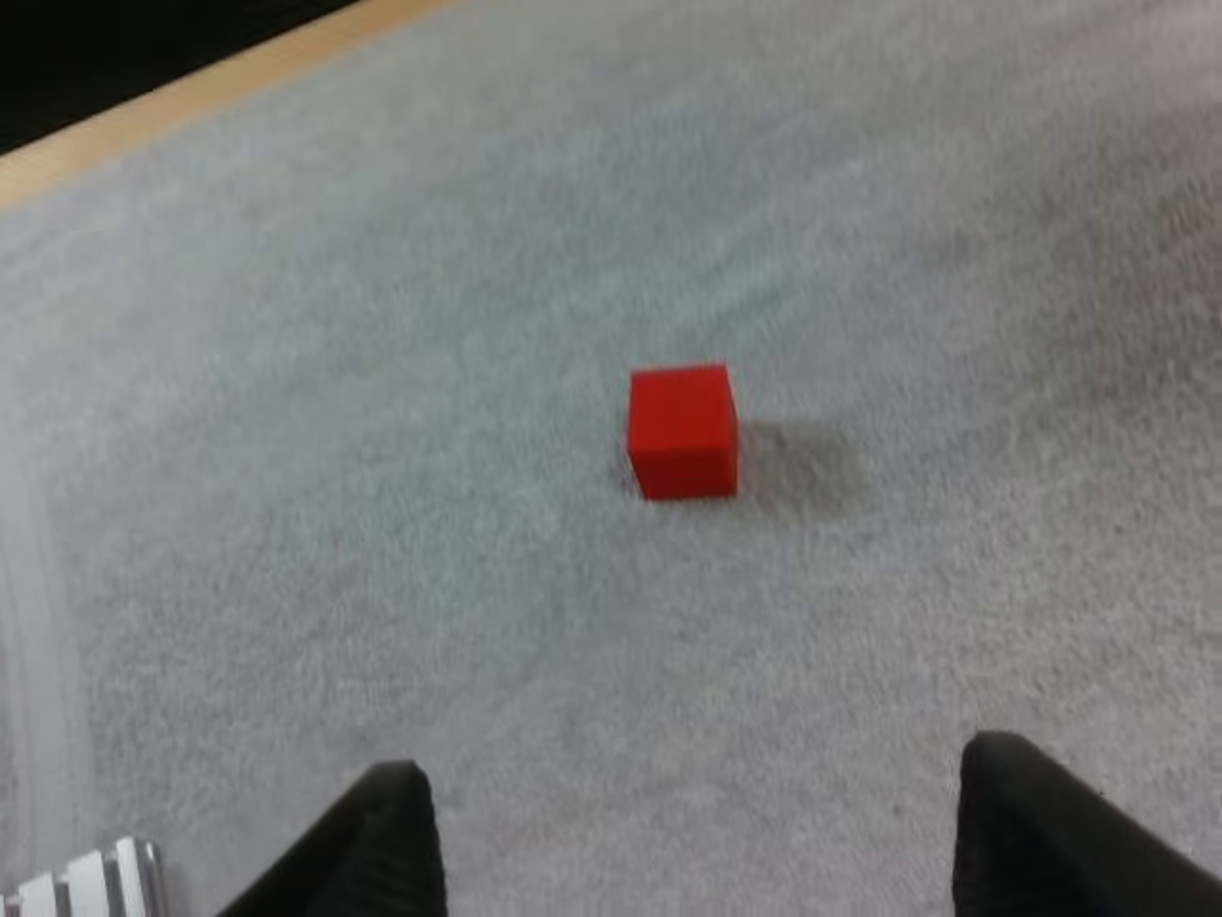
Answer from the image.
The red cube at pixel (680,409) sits 0.451 meters from the camera.
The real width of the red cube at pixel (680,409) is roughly 0.041 meters.
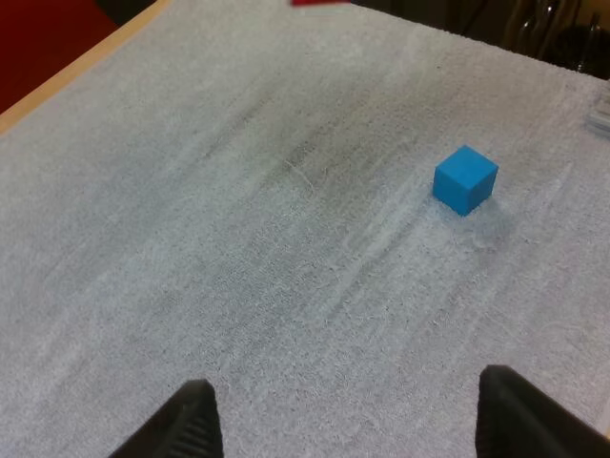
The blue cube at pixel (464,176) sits 0.513 meters from the camera.
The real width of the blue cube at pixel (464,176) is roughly 0.055 meters.
